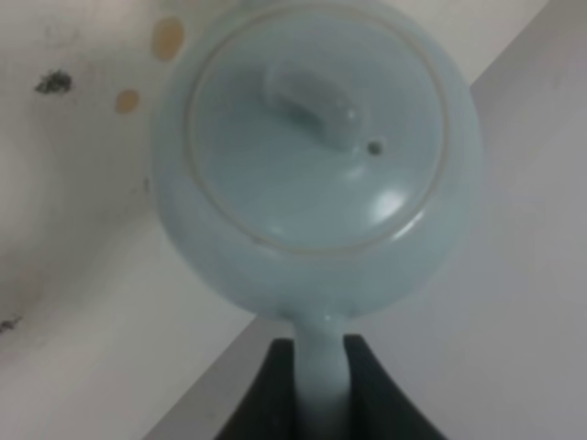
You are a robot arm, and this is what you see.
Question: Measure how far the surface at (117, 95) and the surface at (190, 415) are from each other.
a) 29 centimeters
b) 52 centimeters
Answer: a)

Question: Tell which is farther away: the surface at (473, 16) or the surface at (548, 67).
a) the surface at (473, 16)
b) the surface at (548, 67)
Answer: b)

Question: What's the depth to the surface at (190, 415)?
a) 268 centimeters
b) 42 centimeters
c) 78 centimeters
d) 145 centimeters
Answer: b)

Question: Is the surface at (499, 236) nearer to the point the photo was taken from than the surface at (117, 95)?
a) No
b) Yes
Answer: a)

